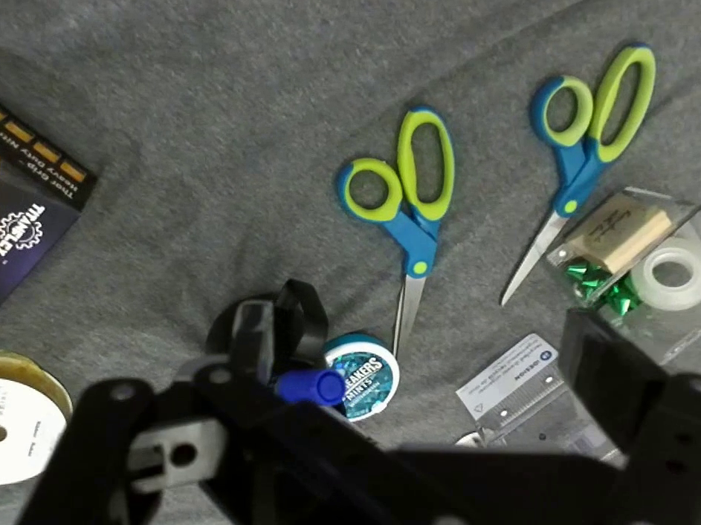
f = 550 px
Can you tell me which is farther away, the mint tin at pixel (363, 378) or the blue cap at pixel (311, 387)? the mint tin
